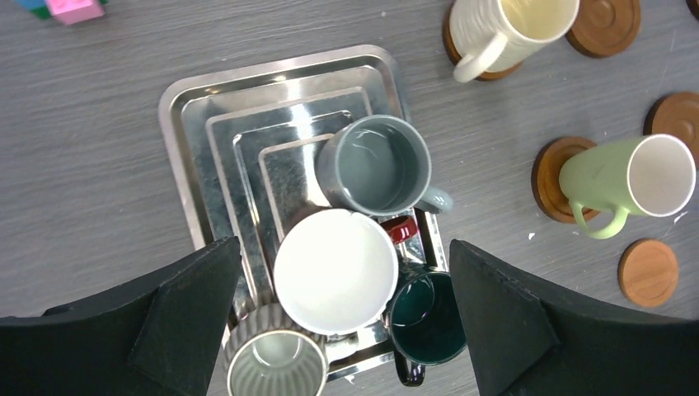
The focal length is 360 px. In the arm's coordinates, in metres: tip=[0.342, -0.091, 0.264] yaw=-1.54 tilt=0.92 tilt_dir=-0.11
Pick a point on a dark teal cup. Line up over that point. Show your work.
Dark teal cup: pixel (423, 319)
Going straight down, the gripper lands at: (310, 227)
Error right in the picture: about 0.136 m
Error up in the picture: about -0.109 m
Picture right, in the arm's axes = (cos(yaw), sin(yaw)) = (cos(-1.54), sin(-1.54)) = (0.031, -1.000)
Picture up, in the arm's axes = (-sin(yaw), cos(yaw)) = (1.000, 0.031)
Move = error right * picture right + error up * picture up = 0.136 * (0.031, -1.000) + (-0.109) * (1.000, 0.031) = (-0.105, -0.139) m
Goal = tip + move = (0.342, -0.091) + (-0.105, -0.139) = (0.237, -0.230) m
Length of the move = sqrt((-0.105)^2 + (-0.139)^2) = 0.174 m
Lined up before the move (within 0.02 m)? 0.174 >= 0.02, so no
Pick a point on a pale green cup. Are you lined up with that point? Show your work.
Pale green cup: pixel (651, 157)
Going straight down, the gripper lands at: (310, 227)
Error right in the picture: about 0.348 m
Error up in the picture: about 0.071 m
Picture right, in the arm's axes = (cos(yaw), sin(yaw)) = (cos(-1.54), sin(-1.54)) = (0.031, -1.000)
Picture up, in the arm's axes = (-sin(yaw), cos(yaw)) = (1.000, 0.031)
Move = error right * picture right + error up * picture up = 0.348 * (0.031, -1.000) + 0.071 * (1.000, 0.031) = (0.082, -0.346) m
Goal = tip + move = (0.342, -0.091) + (0.082, -0.346) = (0.424, -0.437) m
Length of the move = sqrt(0.082^2 + (-0.346)^2) = 0.356 m
Lined up (within 0.02 m)? 0.356 >= 0.02, so no
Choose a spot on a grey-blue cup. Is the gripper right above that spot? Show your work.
Grey-blue cup: pixel (374, 162)
Going straight down, the gripper lands at: (310, 227)
Error right in the picture: about 0.078 m
Error up in the picture: about 0.069 m
Picture right, in the arm's axes = (cos(yaw), sin(yaw)) = (cos(-1.54), sin(-1.54)) = (0.031, -1.000)
Picture up, in the arm's axes = (-sin(yaw), cos(yaw)) = (1.000, 0.031)
Move = error right * picture right + error up * picture up = 0.078 * (0.031, -1.000) + 0.069 * (1.000, 0.031) = (0.071, -0.076) m
Goal = tip + move = (0.342, -0.091) + (0.071, -0.076) = (0.413, -0.167) m
Length of the move = sqrt(0.071^2 + (-0.076)^2) = 0.104 m
Lined up (within 0.02 m)? 0.104 >= 0.02, so no
